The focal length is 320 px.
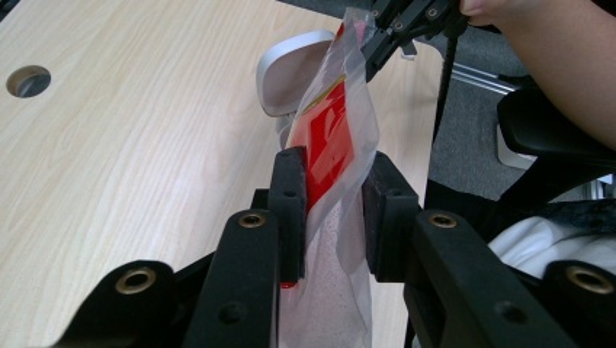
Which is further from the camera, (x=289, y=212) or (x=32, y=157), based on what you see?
(x=32, y=157)

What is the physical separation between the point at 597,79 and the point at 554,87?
0.119ft

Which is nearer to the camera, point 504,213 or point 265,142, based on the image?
point 265,142

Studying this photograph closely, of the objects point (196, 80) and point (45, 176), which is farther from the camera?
point (196, 80)

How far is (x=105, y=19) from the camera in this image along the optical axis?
1.438ft

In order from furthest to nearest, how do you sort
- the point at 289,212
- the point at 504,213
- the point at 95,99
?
the point at 504,213, the point at 95,99, the point at 289,212

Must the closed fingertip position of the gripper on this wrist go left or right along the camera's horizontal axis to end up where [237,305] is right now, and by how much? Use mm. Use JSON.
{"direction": "left", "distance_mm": 17}

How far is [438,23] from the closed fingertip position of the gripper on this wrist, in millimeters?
219

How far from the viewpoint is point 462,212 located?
461 millimetres

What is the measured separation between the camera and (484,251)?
6.6cm

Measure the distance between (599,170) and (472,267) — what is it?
494 mm

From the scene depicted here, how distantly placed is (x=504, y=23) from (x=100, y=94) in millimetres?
465

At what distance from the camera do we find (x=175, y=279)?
63 mm

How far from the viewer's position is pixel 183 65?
42.3 cm

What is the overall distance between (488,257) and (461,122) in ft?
4.121

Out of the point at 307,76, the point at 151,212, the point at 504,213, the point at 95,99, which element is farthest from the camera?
the point at 504,213

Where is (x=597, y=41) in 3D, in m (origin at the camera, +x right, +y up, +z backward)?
(0.280, 0.128, -0.303)

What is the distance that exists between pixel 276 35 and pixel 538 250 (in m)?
0.444

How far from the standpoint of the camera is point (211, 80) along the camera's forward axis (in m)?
0.419

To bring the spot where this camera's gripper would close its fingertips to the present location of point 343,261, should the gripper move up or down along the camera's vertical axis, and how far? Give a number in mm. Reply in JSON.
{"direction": "down", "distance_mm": 30}

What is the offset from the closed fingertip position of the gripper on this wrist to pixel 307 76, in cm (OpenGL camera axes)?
(-0.5, 7.6, -15.1)

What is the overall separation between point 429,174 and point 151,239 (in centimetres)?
94.5

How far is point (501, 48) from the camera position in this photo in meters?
1.342

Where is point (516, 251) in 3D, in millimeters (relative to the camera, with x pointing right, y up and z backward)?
(254, -94, -381)

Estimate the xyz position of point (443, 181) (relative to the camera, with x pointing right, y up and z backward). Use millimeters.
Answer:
(463, -26, -1072)

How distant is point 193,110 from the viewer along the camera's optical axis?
1.312 feet

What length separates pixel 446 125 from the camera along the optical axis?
116.7cm
